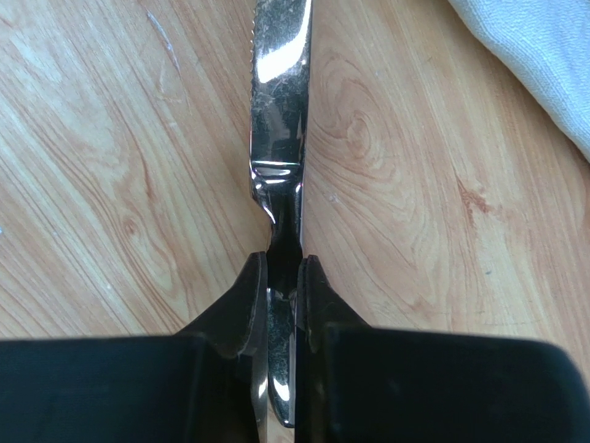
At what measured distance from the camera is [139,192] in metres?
0.14

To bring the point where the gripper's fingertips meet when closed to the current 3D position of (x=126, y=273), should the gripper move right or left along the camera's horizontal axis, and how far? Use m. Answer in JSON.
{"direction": "left", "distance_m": 0.056}

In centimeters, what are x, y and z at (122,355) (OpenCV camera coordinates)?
(-1.5, 1.1, 3.3)

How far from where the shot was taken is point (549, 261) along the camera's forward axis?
0.20 metres

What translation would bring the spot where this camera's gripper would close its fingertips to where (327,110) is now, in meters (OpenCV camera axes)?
(0.018, -0.059, 0.002)

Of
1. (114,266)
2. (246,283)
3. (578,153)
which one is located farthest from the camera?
(578,153)

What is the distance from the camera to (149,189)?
13.9cm

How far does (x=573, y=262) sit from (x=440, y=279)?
7.8 cm

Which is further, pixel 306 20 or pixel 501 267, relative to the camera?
pixel 501 267

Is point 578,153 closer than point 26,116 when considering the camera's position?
No

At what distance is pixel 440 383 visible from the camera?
0.105 ft

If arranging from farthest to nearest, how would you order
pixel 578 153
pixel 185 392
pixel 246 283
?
pixel 578 153, pixel 246 283, pixel 185 392

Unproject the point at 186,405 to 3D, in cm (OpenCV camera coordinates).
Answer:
(-0.9, 1.5, 3.1)

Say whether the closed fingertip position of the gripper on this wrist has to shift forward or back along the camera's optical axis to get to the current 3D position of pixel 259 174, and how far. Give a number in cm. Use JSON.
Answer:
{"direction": "back", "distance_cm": 2.4}

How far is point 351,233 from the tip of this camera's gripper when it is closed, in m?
0.04

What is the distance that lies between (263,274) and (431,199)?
89mm

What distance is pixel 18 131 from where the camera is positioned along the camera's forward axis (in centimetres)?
12.3

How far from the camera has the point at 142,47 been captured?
0.13 m

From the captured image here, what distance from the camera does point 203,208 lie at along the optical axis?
0.478ft

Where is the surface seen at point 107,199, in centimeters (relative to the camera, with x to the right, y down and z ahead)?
(-6.6, -0.8, 13.6)

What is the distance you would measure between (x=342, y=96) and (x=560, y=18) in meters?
0.08

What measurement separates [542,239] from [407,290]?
0.07m

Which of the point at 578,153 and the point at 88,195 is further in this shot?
the point at 578,153

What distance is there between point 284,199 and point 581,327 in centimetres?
19.2

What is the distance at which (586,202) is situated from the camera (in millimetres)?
199

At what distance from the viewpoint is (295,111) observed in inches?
4.79

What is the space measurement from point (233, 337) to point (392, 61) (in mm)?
125
